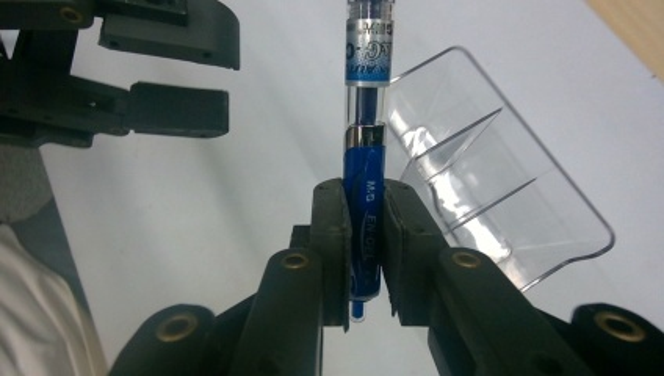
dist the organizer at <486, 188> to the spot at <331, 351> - 7 inches
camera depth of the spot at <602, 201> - 10 inches
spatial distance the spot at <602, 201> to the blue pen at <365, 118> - 10 inches
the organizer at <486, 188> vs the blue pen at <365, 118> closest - the blue pen
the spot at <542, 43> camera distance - 11 inches
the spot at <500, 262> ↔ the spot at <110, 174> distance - 13 inches
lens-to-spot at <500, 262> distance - 10 inches
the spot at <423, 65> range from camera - 12 inches
